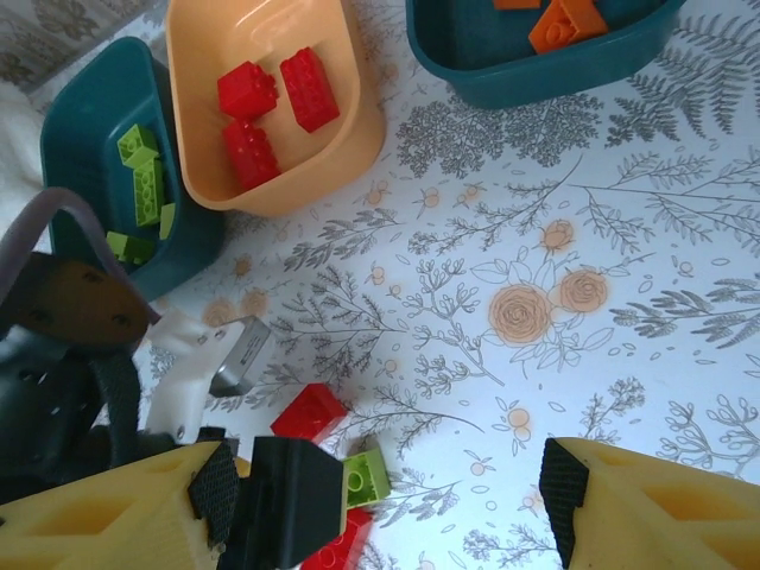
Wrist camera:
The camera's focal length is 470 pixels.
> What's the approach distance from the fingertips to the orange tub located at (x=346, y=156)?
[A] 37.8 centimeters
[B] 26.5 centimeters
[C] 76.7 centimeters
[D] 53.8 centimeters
[B] 26.5 centimeters
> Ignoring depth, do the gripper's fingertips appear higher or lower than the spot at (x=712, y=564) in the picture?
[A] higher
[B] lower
[A] higher
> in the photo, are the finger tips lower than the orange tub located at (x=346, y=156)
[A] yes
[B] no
[A] yes
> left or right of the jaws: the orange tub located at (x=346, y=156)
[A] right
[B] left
[B] left
